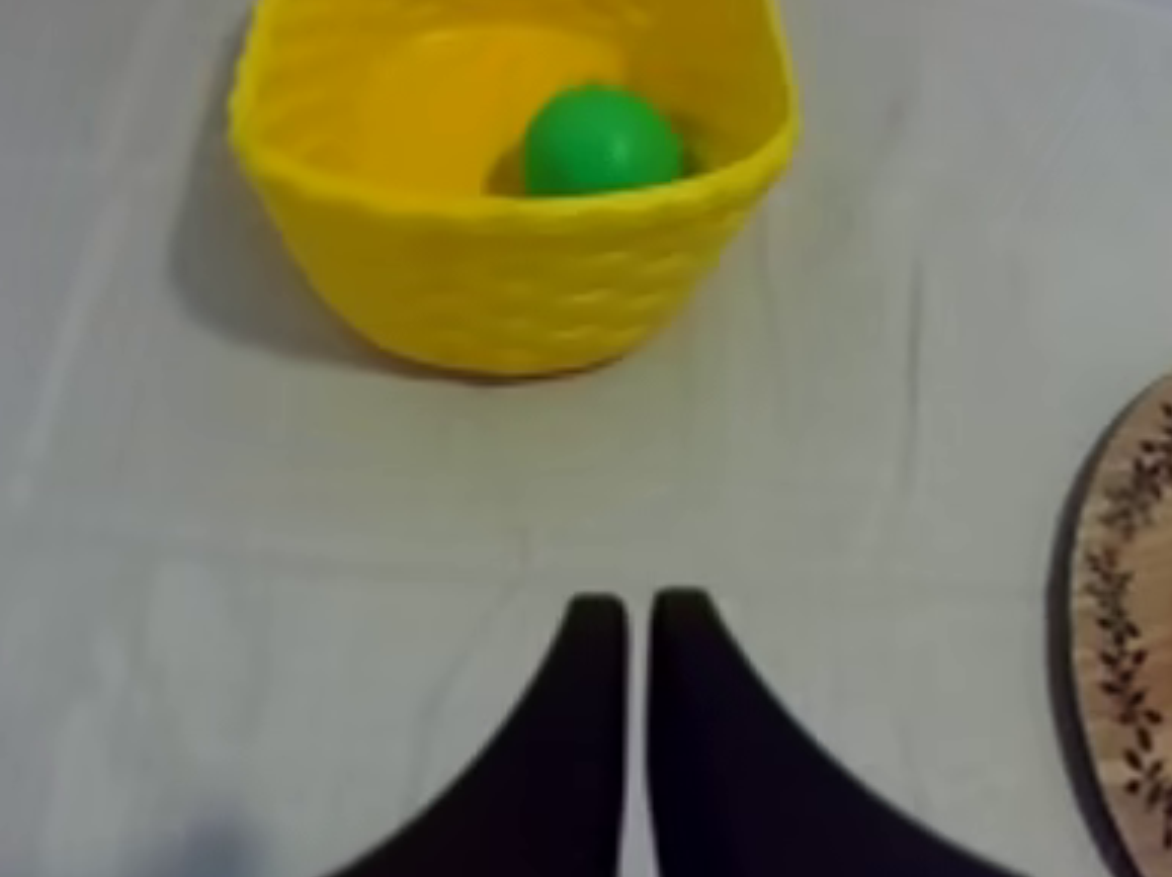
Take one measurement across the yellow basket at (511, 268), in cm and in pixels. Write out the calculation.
Actual size ≈ 19.0 cm
Edges: (229, 110), (800, 110)
Apparent size = 800 - 229 = 571 px
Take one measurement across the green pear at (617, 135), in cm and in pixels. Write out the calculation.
Actual size ≈ 6.1 cm
Edges: (522, 144), (676, 131)
Apparent size = sqrt((676 - 522)^2 + (144 - 131)^2) = 155 px
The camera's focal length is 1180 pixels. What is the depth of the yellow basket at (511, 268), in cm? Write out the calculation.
Distance from the camera = focal length * actual size / apparent size = 1180 * 19.0 / 571 = 39.3 cm
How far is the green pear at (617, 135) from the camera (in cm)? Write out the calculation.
Distance from the camera = focal length * actual size / apparent size = 1180 * 6.1 / 155 = 46.4 cm
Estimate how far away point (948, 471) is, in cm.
45.8
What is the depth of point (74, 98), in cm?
51.7
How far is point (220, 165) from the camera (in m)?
0.504
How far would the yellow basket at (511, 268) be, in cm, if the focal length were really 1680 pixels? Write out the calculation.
Distance from the camera = focal length * actual size / apparent size = 1680 * 19.0 / 571 = 55.9 cm
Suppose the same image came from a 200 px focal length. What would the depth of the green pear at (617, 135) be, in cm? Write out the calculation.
Distance from the camera = focal length * actual size / apparent size = 200 * 6.1 / 155 = 7.9 cm
